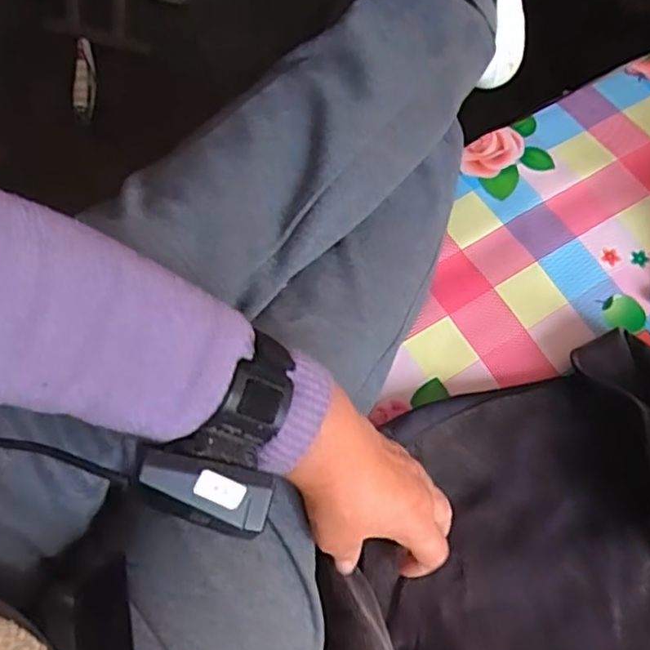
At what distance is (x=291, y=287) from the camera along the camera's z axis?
464 millimetres

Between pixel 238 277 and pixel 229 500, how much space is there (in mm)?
157

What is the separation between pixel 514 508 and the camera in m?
0.489

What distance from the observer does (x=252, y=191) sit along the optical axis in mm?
448

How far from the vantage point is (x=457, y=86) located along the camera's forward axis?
22.55 inches

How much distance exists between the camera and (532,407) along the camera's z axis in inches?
20.01

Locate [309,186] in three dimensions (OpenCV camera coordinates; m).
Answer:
(-0.009, -0.098, 0.466)

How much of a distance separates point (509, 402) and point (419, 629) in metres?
0.183

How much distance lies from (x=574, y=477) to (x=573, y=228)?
0.247 m

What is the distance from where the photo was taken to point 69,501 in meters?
0.400

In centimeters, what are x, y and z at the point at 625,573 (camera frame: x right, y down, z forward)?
(22.3, 18.4, 46.1)

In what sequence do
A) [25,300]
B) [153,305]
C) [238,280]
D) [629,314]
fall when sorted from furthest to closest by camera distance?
[629,314]
[238,280]
[153,305]
[25,300]

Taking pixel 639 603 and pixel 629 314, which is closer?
pixel 639 603

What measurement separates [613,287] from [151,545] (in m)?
0.443

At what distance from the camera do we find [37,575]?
397 millimetres

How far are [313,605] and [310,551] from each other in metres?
0.032

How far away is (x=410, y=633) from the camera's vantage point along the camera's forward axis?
17.81 inches

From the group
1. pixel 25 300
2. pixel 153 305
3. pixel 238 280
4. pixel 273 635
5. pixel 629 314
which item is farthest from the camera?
pixel 629 314

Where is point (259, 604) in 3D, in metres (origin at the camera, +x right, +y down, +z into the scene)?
(-0.036, 0.157, 0.373)

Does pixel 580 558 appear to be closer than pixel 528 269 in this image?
Yes

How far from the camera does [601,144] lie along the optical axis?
0.644 meters

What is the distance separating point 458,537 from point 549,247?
0.934ft
